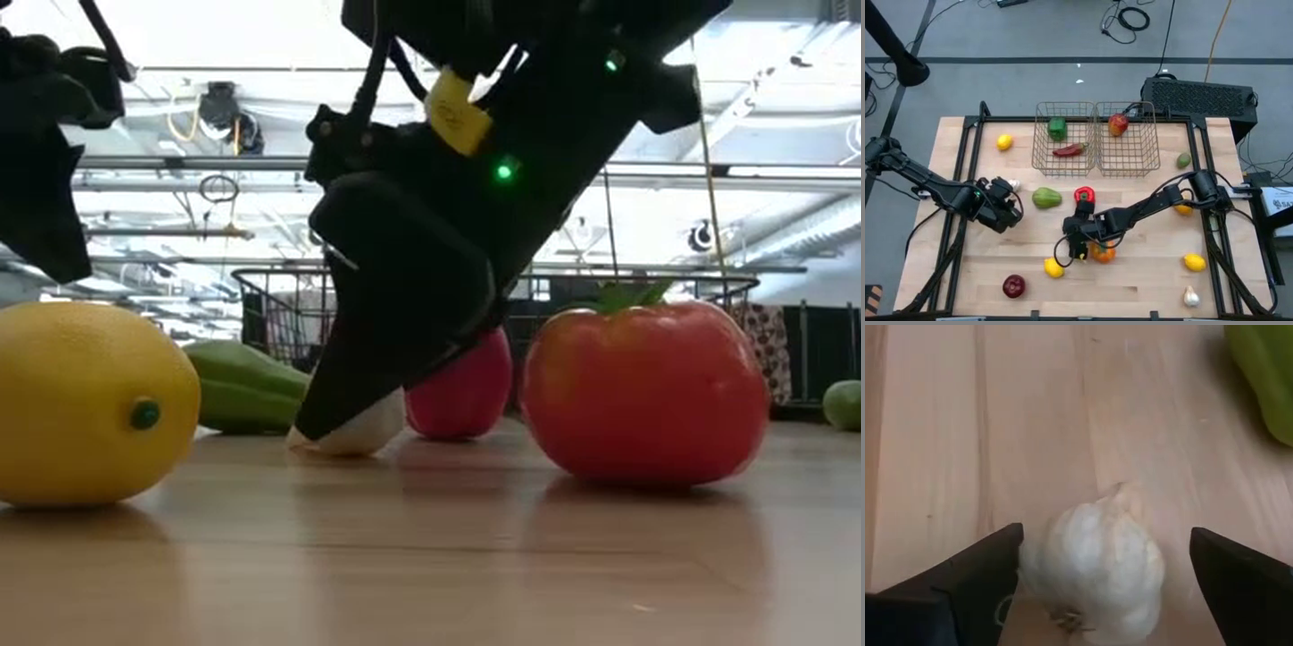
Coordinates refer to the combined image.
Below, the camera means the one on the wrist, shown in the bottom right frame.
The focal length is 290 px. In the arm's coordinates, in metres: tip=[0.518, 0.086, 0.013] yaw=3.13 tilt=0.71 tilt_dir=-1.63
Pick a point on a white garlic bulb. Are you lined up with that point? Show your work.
White garlic bulb: pixel (1099, 561)
Where the gripper would land, going straight down: (1111, 535)
Error right in the picture: about -0.006 m
Error up in the picture: about -0.011 m
Picture right, in the arm's axes = (cos(yaw), sin(yaw)) = (cos(3.13), sin(3.13)) = (-1.000, 0.012)
Picture up, in the arm's axes = (-sin(yaw), cos(yaw)) = (-0.012, -1.000)
Move = error right * picture right + error up * picture up = -0.006 * (-1.000, 0.012) + (-0.011) * (-0.012, -1.000) = (0.006, 0.011) m
New position = tip + move = (0.518, 0.086) + (0.006, 0.011) = (0.524, 0.097) m
Length of the move = sqrt(0.006^2 + 0.011^2) = 0.013 m
Lined up (within 0.02 m)? 0.013 < 0.02, so yes
